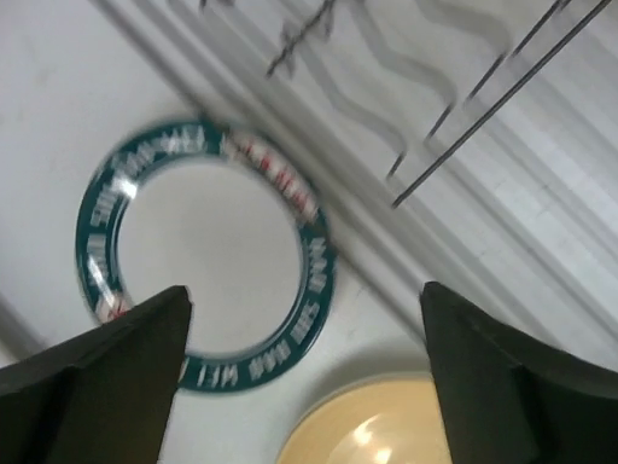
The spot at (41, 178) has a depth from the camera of 36.0cm.
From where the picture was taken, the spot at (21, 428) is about 6.7cm away.
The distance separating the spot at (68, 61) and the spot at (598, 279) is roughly 38.0cm.
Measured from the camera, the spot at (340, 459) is 32.0cm away.
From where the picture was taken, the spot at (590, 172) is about 27.0cm away.
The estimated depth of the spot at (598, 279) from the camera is 27.6cm.
